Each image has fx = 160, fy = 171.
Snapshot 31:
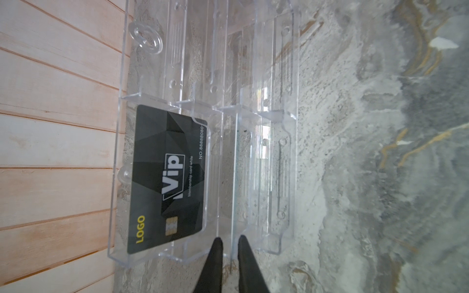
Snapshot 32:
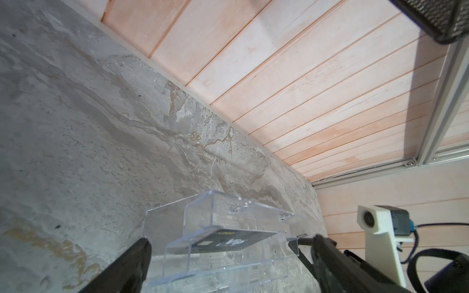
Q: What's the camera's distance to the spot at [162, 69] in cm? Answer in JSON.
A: {"result_cm": 26.4}
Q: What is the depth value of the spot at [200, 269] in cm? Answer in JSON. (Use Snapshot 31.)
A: {"result_cm": 19.0}
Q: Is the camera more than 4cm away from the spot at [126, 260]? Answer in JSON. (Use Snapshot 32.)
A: {"result": true}
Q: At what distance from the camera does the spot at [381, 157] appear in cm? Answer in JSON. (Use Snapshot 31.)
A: {"result_cm": 11.7}
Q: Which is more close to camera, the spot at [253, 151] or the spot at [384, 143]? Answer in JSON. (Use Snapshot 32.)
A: {"result": "spot at [253, 151]"}
